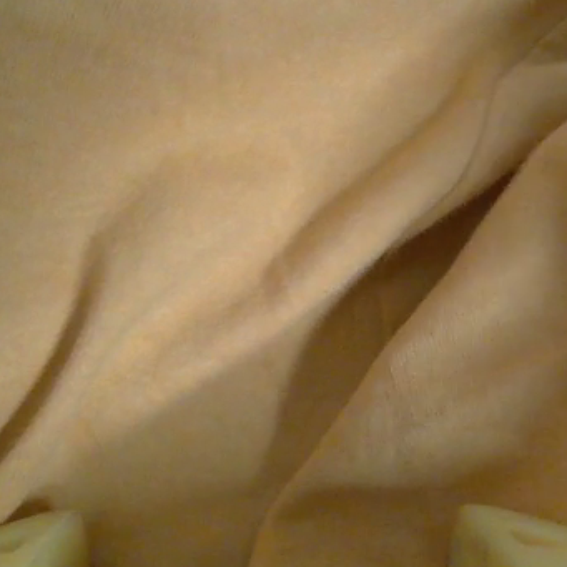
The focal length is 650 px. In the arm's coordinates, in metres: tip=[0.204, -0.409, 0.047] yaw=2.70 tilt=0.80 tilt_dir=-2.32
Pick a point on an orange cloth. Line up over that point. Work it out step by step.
Orange cloth: at (275, 231)
Going straight down, the gripper lands at: (258, 535)
Offset right in the image ≈ -0.002 m
Offset up in the image ≈ 0.043 m
Image right, in the arm's axes = (cos(yaw), sin(yaw)) = (cos(2.70), sin(2.70)) = (-0.904, 0.427)
Image up, in the arm's axes = (-sin(yaw), cos(yaw)) = (-0.427, -0.904)
Move = offset right · image right + offset up · image up = -0.002 · (-0.904, 0.427) + 0.043 · (-0.427, -0.904) = (-0.017, -0.040) m
New position = tip + move = (0.204, -0.409) + (-0.017, -0.040) = (0.187, -0.449) m
Distance to move = √((-0.017)² + (-0.040)²) = 0.043 m
Already lined up (within 0.02 m)? 0.043 ≥ 0.02, so no
